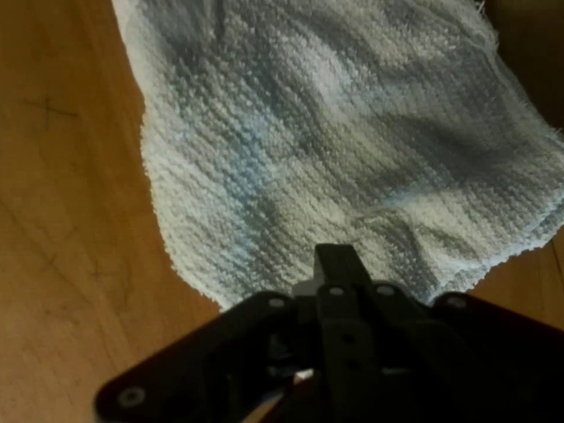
The distance between the lens and the spot at 471,239 is 8.1 inches.
The 3D distance between the spot at 17,399 and the spot at 340,382 comes to 7.0 inches.
Between the spot at 83,339 and the spot at 340,382, the greater distance from the camera belongs to the spot at 83,339.
The photo places the spot at 153,307 at a depth of 7.9 inches.
The spot at 157,272 is at a depth of 7.9 inches.
The estimated depth of the spot at 318,183 from the camera is 8.0 inches.
The real-world distance between the spot at 153,307 and the spot at 157,272 is approximately 0.7 inches.
Relative to the camera, the spot at 17,399 sits at a depth of 7.5 inches.
